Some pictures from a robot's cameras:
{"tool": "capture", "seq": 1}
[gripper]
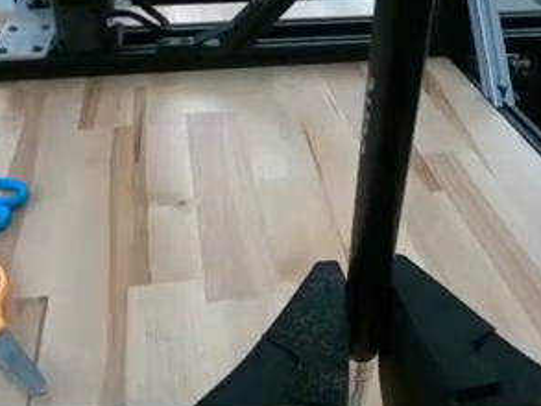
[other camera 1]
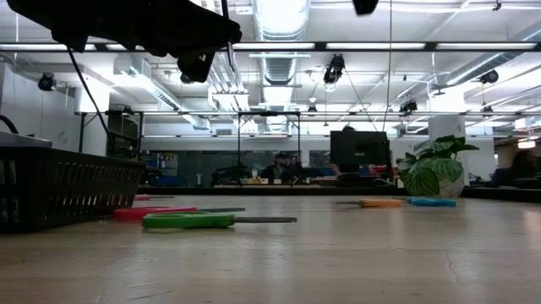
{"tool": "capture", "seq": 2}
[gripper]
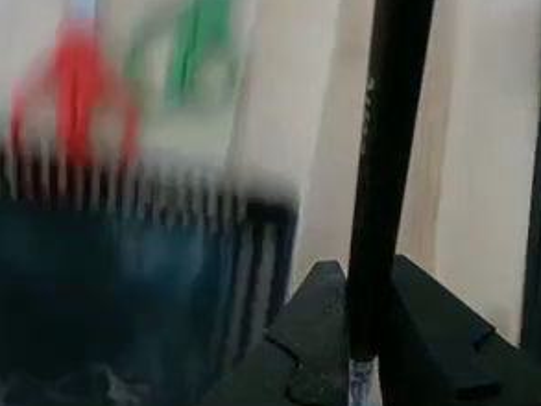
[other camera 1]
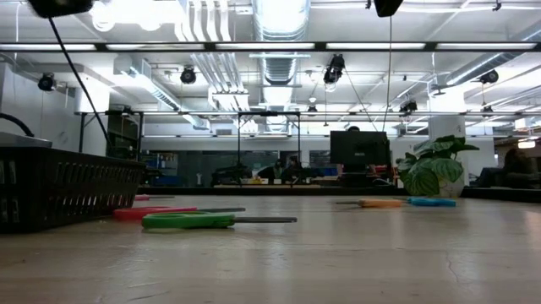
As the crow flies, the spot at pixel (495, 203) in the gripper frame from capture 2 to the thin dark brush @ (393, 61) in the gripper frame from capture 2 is 29.9 cm.
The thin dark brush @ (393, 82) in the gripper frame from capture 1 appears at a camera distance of 7.3 cm.
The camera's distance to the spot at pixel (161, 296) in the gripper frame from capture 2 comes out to 28.7 cm.
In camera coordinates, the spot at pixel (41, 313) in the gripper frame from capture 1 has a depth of 33.5 cm.
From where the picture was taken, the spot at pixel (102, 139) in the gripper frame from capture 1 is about 47.4 cm away.
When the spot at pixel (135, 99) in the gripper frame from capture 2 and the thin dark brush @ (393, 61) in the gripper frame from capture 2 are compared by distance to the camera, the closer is the thin dark brush @ (393, 61) in the gripper frame from capture 2.
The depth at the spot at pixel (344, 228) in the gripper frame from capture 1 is 39.4 cm.
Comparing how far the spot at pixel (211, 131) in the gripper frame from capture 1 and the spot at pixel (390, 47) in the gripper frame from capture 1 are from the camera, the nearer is the spot at pixel (390, 47) in the gripper frame from capture 1.
